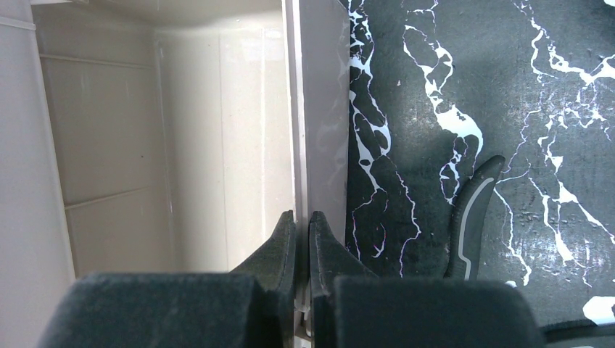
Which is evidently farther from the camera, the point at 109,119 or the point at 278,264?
the point at 109,119

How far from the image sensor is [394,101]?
206mm

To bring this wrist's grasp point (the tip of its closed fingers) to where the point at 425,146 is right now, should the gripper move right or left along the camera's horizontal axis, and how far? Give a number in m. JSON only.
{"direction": "right", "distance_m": 0.078}

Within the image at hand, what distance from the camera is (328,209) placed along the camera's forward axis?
0.554ft

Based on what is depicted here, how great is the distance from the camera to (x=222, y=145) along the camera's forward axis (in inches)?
10.64

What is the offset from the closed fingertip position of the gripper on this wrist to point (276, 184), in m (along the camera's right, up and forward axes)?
(-0.024, 0.013, 0.109)

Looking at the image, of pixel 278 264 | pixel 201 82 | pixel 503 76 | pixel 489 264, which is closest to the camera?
pixel 278 264

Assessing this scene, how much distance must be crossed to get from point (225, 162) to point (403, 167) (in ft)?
0.487

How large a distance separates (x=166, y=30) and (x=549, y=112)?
0.908 feet

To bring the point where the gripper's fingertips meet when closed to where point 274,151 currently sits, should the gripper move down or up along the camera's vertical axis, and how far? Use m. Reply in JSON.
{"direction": "up", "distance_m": 0.040}

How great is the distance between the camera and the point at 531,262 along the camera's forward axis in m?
0.188

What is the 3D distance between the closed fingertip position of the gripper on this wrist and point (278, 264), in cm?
6.6

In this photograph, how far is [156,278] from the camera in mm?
34

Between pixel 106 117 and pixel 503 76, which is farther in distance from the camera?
pixel 106 117

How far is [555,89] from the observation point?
0.167m

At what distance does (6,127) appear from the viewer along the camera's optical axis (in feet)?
0.575

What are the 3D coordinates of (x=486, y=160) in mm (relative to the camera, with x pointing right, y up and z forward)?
(108, 10, 188)

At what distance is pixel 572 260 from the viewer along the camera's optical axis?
0.178 meters

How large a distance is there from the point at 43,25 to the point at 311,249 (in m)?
0.222

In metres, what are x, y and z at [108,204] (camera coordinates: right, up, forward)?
(-0.149, -0.021, 0.233)

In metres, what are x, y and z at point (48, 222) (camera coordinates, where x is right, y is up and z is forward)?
(-0.163, -0.029, 0.195)

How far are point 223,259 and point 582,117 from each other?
27.8cm

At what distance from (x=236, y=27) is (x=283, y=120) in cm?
8.3

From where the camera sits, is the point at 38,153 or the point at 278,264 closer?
the point at 278,264

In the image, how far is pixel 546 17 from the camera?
16.3 centimetres

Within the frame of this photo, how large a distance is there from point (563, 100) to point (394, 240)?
0.128m

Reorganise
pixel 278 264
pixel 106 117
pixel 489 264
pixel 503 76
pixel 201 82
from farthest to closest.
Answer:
pixel 201 82 > pixel 106 117 > pixel 489 264 > pixel 503 76 > pixel 278 264
